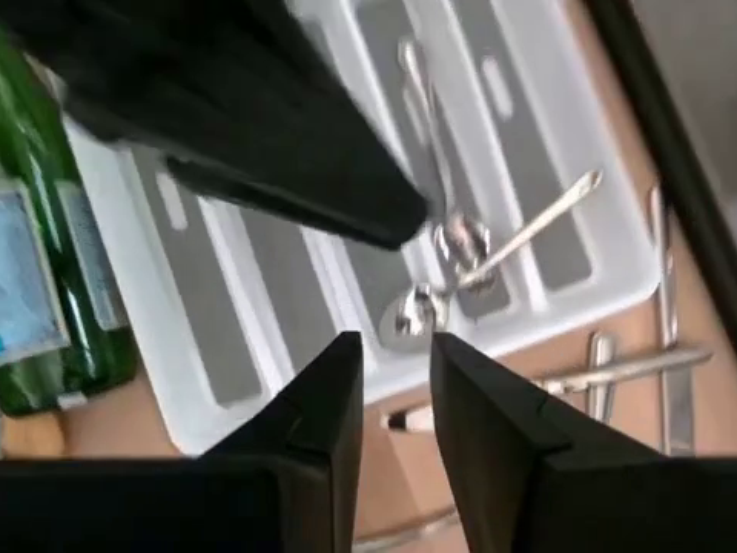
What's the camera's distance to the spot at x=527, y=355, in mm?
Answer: about 348 millimetres
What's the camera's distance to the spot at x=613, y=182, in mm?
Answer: about 308 millimetres
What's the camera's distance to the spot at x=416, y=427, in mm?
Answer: about 342 millimetres
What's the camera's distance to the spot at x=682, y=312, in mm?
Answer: about 353 millimetres
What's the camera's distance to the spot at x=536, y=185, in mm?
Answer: about 348 millimetres
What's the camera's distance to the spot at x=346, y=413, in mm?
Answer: about 73 millimetres
